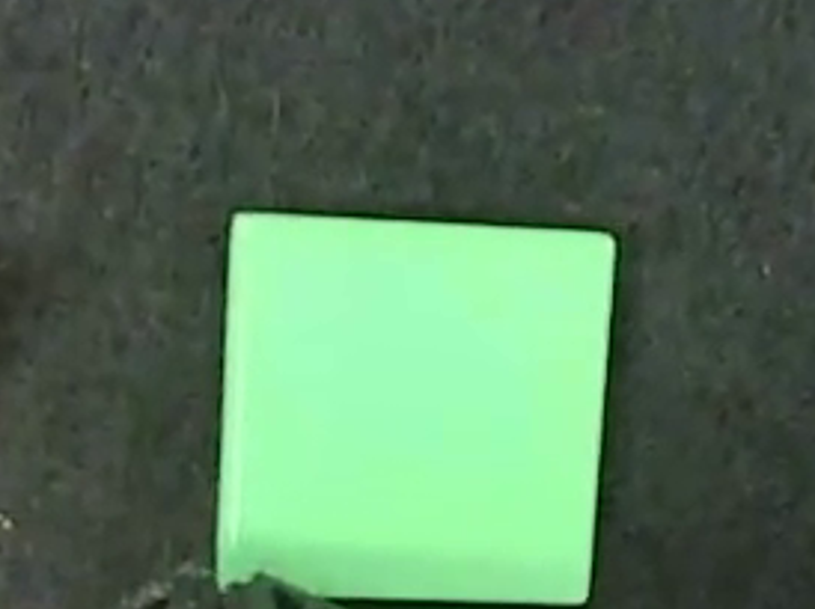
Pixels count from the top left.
From this photo, how wide is the green square at column 423, row 408?
[A] 36mm
[B] 68mm
[A] 36mm
